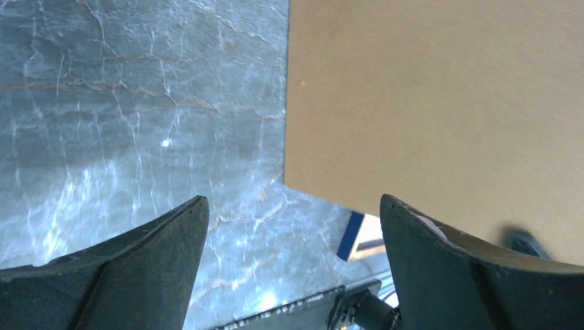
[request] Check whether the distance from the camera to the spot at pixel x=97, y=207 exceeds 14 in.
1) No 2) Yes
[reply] 1
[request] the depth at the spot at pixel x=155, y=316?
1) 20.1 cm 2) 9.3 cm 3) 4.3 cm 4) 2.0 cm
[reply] 2
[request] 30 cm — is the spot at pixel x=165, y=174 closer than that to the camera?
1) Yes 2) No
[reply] 1
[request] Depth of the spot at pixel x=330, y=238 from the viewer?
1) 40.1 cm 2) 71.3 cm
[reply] 1
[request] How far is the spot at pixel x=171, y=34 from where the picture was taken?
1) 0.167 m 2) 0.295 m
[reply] 1
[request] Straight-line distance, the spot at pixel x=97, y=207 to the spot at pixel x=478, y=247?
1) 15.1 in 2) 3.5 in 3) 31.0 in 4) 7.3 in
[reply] 4
